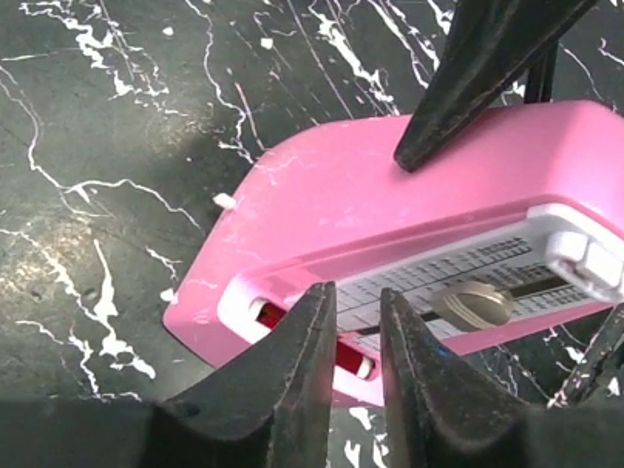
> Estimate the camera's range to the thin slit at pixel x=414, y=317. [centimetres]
11.8 cm.
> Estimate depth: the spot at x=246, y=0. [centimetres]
31.3 cm.
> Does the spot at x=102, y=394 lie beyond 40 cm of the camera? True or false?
False.
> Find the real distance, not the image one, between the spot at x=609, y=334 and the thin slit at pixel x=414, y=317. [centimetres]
30.5 cm.
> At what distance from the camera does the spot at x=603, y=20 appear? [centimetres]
40.2 cm.
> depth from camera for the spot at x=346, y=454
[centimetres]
29.5 cm.
